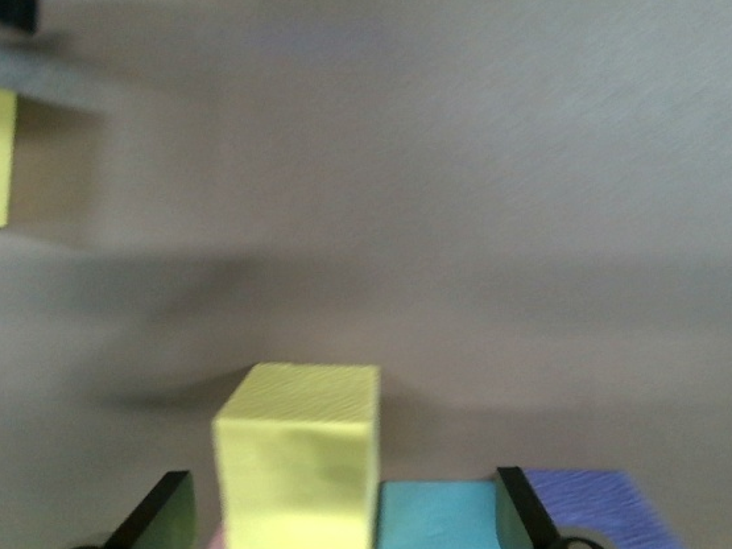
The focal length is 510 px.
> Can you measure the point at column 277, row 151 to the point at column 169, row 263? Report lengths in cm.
7.6 centimetres
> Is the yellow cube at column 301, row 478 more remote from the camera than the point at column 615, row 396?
no
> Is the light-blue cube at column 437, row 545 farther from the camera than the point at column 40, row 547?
no
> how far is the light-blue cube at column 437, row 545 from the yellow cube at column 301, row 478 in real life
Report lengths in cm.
6.8 centimetres
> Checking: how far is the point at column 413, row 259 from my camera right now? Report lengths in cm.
23.9 centimetres
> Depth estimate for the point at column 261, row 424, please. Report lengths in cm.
19.6 centimetres
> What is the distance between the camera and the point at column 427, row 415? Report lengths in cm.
25.2 centimetres
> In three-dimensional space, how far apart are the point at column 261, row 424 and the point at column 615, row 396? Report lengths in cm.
16.9 centimetres
